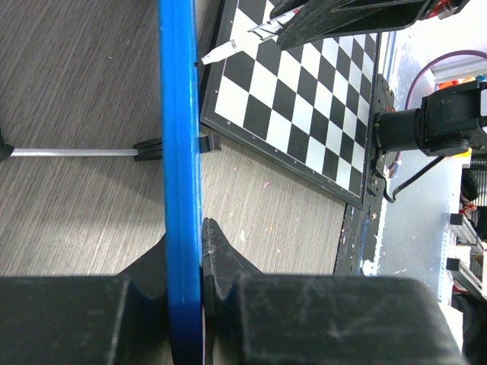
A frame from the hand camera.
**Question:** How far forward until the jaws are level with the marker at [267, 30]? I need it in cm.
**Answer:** 12.0 cm

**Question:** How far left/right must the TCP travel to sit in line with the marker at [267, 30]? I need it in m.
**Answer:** Right 0.045 m

